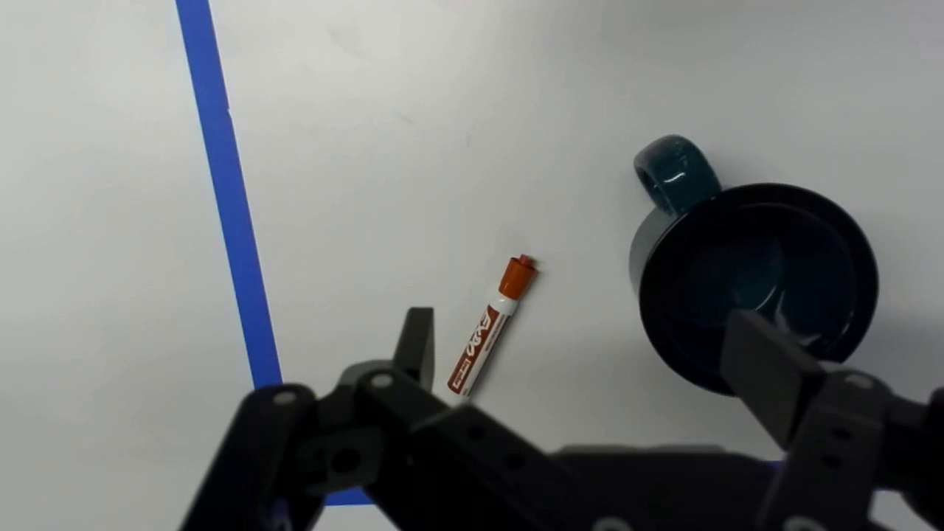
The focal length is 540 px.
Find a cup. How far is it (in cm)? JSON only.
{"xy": [738, 251], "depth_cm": 31.9}
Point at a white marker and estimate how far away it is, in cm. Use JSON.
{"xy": [487, 329], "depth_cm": 35.6}
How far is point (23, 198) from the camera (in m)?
0.410
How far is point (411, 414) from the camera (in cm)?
10.2
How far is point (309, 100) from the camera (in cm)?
36.1
